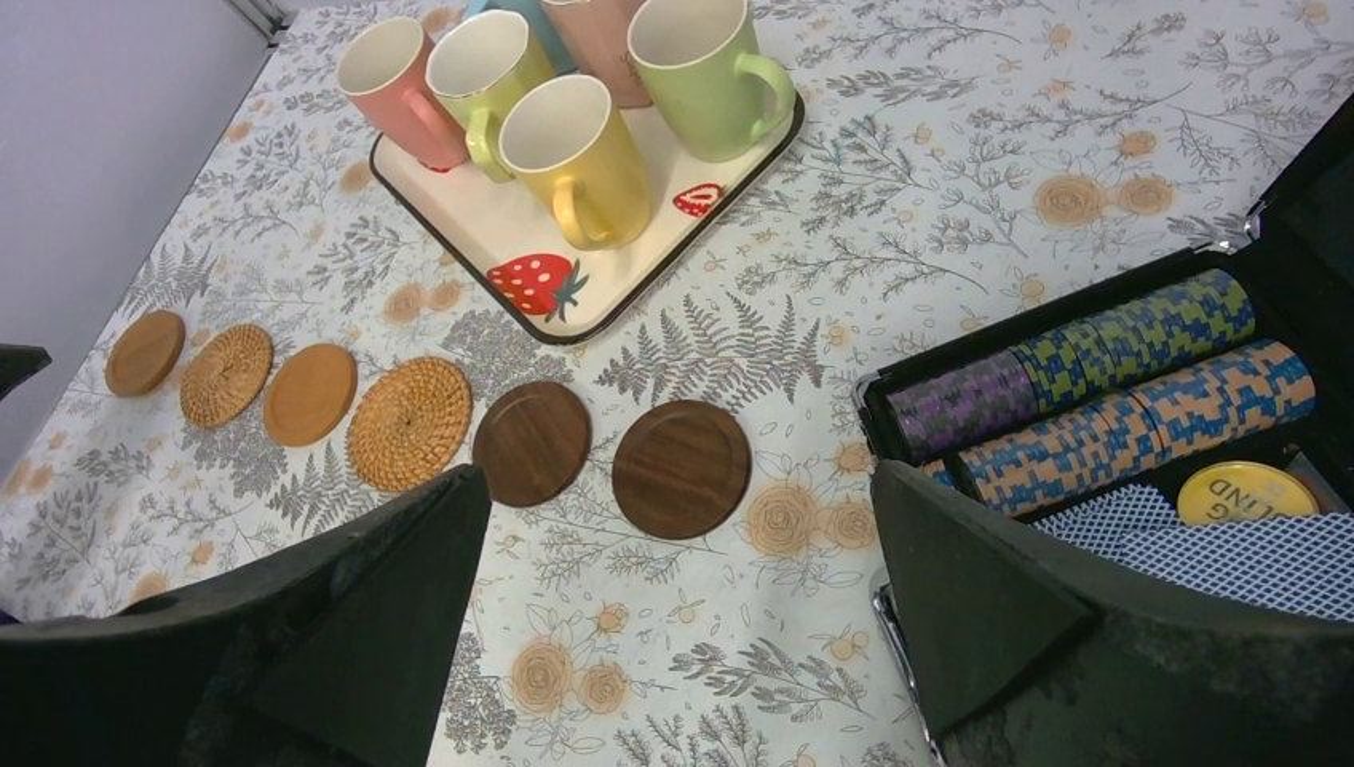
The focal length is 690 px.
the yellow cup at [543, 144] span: 11.7 centimeters
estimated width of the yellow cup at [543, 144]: 7.6 centimeters
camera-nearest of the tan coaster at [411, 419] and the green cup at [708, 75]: The green cup
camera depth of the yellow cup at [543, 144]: 46.9 centimeters
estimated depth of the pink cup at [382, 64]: 55.4 centimeters
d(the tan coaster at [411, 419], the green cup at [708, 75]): 32.1 centimeters
